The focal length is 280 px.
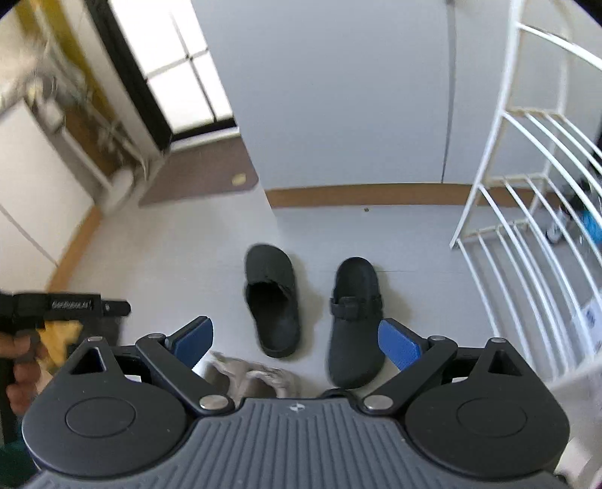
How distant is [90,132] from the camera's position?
3.157 feet

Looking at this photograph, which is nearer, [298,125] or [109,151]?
[298,125]

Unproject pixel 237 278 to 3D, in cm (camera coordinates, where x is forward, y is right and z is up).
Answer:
(67.3, -15.7, -5.7)

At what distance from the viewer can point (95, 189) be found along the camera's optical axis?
104.6 centimetres

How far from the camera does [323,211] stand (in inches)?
28.67

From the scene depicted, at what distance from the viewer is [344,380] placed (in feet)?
1.45

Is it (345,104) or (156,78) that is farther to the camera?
(156,78)

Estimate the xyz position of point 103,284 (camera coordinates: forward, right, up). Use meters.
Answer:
(0.802, -0.697, -0.102)

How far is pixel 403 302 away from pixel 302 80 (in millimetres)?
475

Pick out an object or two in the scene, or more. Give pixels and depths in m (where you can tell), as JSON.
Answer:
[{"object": "white wire rack", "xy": [527, 226]}, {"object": "grey cabinet wall", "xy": [339, 94], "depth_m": 0.454}]

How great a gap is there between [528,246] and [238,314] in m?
0.72

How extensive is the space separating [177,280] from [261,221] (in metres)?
0.29

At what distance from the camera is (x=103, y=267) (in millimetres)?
854

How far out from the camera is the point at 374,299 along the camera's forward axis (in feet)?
1.58

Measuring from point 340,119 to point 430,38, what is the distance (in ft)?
0.80

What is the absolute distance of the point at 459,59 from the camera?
1.110ft

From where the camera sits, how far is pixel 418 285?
1.807 ft

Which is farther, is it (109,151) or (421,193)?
(109,151)
